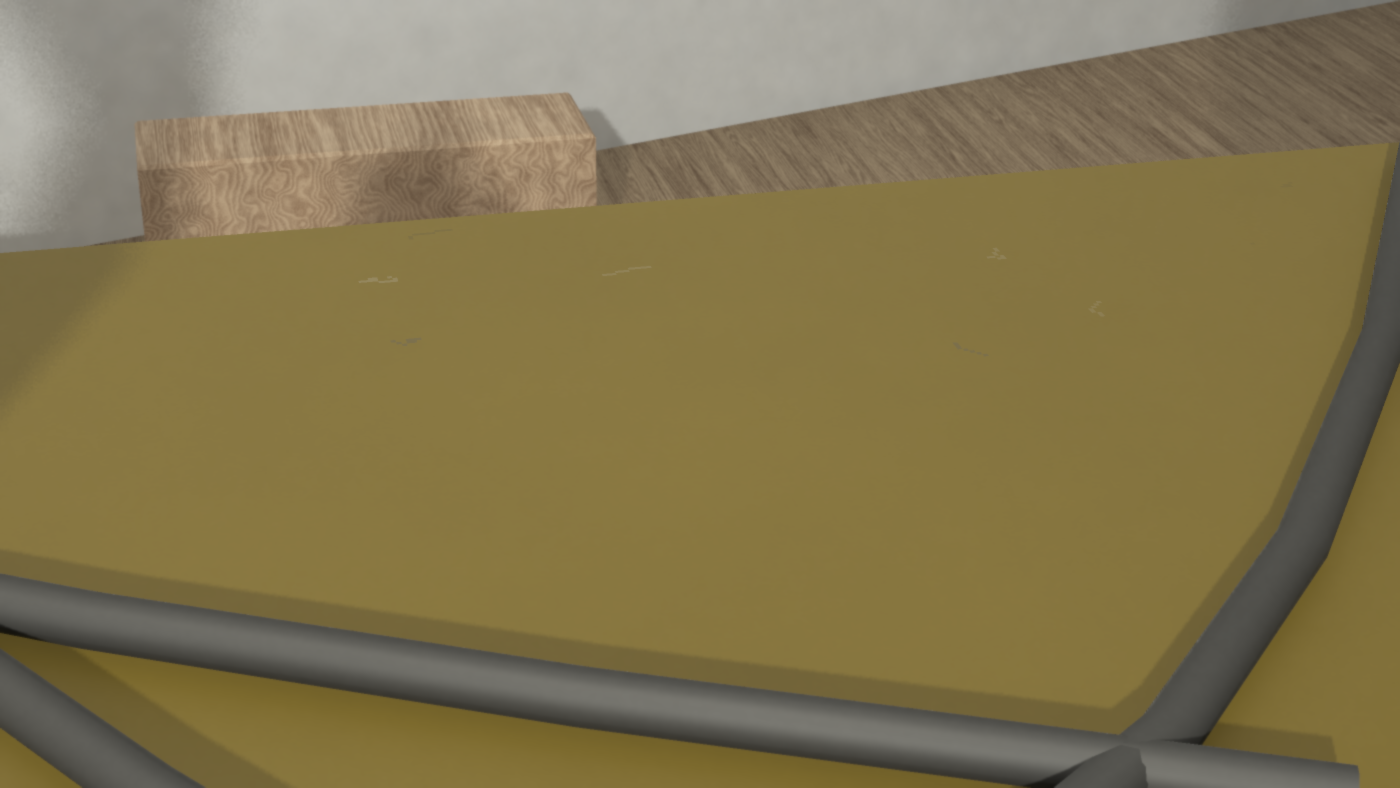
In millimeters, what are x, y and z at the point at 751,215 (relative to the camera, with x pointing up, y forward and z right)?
(29, 338, 8)

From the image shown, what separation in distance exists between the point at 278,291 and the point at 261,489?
0.189ft

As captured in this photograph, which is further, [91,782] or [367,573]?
[367,573]

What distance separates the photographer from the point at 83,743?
0.203 metres

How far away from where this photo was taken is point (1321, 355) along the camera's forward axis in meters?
0.297

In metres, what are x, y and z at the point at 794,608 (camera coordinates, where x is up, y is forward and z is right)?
(-0.024, 0.237, 0.011)

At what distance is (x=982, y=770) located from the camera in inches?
8.16

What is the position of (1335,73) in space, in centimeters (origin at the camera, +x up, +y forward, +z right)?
(48.6, 318.1, 96.3)

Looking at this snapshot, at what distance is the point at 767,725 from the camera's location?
21.0 cm

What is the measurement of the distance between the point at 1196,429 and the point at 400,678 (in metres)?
0.116

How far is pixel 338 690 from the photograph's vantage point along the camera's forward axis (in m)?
0.222

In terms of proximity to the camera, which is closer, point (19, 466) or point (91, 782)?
point (91, 782)

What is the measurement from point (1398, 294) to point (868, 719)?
133mm

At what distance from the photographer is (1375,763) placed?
215 mm

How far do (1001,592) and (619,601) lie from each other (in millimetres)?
44

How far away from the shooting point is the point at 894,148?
2.863 meters

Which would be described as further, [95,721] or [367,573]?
[367,573]

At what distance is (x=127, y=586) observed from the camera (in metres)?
0.238

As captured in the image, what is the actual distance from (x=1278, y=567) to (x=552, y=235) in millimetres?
136

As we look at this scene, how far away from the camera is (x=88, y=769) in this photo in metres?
0.202

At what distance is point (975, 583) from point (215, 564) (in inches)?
3.46
